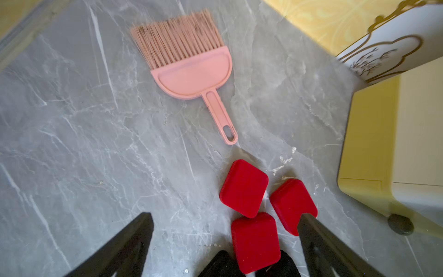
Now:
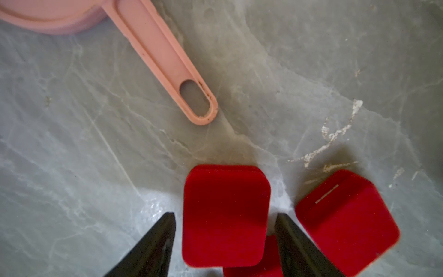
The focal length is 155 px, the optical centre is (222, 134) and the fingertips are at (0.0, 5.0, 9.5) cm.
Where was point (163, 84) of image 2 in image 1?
[218, 124]
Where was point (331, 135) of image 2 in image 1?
[284, 161]
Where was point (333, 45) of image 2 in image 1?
[282, 123]
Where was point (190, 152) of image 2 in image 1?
[222, 157]
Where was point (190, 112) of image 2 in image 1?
[226, 138]
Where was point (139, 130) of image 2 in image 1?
[201, 143]
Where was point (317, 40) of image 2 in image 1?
[276, 120]
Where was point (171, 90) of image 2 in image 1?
[220, 127]
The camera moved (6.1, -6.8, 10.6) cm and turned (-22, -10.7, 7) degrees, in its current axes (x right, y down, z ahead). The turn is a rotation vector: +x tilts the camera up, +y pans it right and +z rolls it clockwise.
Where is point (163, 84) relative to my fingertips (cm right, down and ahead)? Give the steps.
In image 1: (218, 124)
Lens distortion: small
Without the rotation = (218, 124) rotated by (22, 10.7, -7) degrees = (243, 58)
Shift in x = 243 − 163 = 80 px
Pixels from centre = 243 − 222 = 21 px
Depth = (focal length × move right − pixels from centre × move ahead) / shift = (155 × 6.1 − 21 × 10.6) / 80 = (945.5 − 222.6) / 80 = 722.9 / 80 = 9.0 cm
Right of the camera ≈ -3.5 cm
Down from the camera ≈ -2.7 cm
Offset = (right, down, depth) − fingertips = (-3.5, -2.7, 9.0) − (0.0, 5.0, 9.5) = (-3.5, -7.7, -0.5) cm
Between the fingers? no
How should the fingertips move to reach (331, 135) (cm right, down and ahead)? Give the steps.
In image 1: (284, 161)
Lens distortion: small, but non-square pixels can throw off triangulation
Depth ≈ 11.7 cm
Right of the camera = (x − centre x) × depth / focal length = (331 − 222) × 11.7 / 155 = 8.2 cm
Down from the camera = (y − centre y) × depth / focal length = (135 − 134) × 11.7 / 155 = 0.1 cm
Offset = (right, down, depth) − fingertips = (8.2, 0.1, 11.7) − (0.0, 5.0, 9.5) = (8.2, -4.9, 2.2) cm
Between the fingers? no
